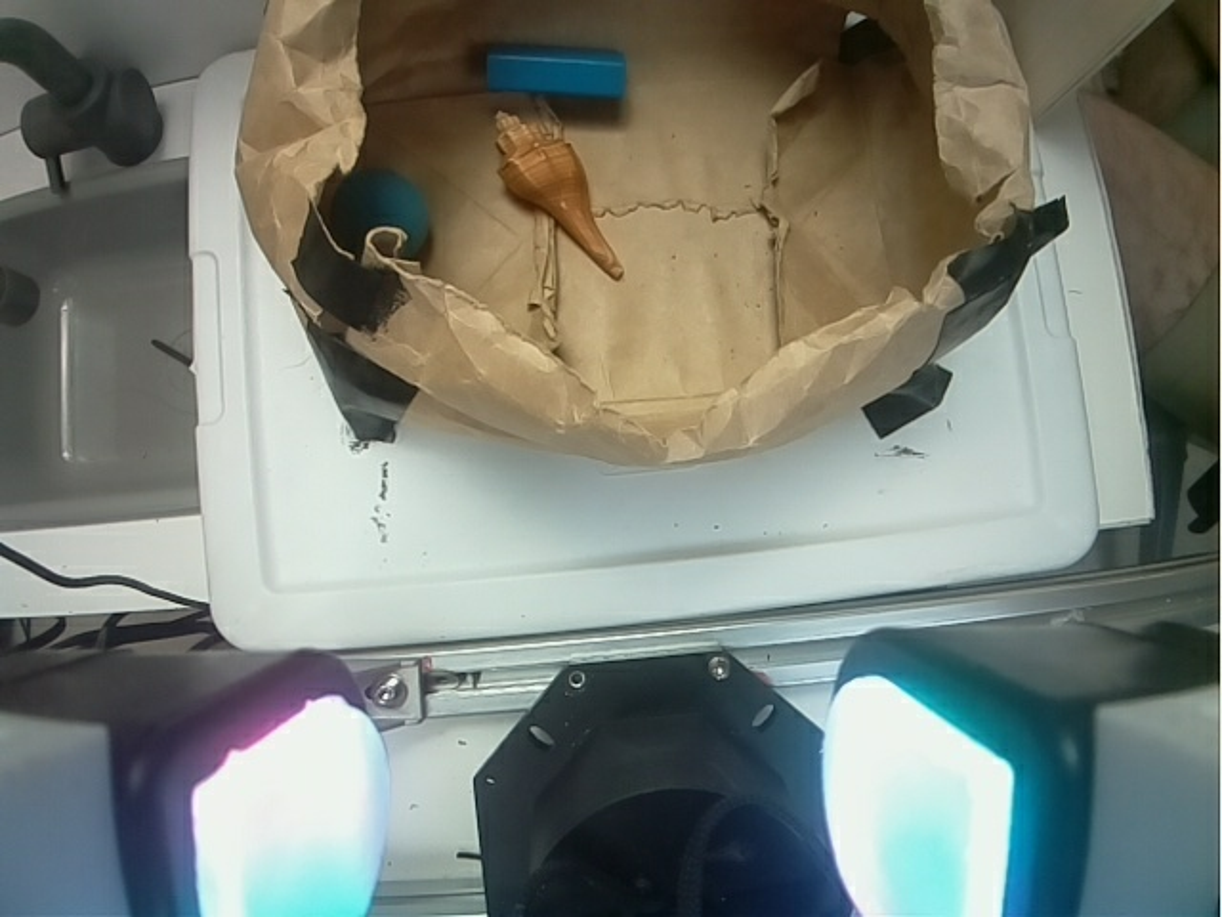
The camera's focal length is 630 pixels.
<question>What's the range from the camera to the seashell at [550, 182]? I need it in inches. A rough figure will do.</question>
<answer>about 11 inches</answer>
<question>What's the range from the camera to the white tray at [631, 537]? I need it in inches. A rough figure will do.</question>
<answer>about 11 inches</answer>
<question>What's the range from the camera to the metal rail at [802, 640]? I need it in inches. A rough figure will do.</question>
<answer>about 11 inches</answer>
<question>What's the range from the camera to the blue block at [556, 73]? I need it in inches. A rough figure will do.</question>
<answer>about 11 inches</answer>
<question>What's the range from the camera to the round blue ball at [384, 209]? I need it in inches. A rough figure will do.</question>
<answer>about 11 inches</answer>
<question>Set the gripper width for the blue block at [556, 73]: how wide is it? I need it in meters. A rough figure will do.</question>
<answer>about 0.02 meters</answer>
